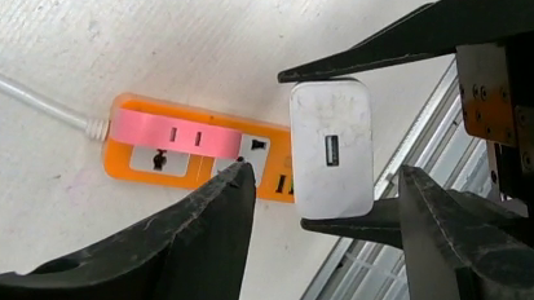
Q1. What distance along the pointing axis separates the jaws from the orange power strip in meters? Tell me briefly.
A1. Roughly 0.122 m ahead of the tips.

Q2. What distance along the pointing axis separates the jaws from the white plug adapter in meters? Tell me briefly.
A2. Roughly 0.040 m ahead of the tips.

Q3. Is the orange power strip left or right of the gripper, and by how much in meters? Answer in a sentence.
A3. That's 0.047 m to the left.

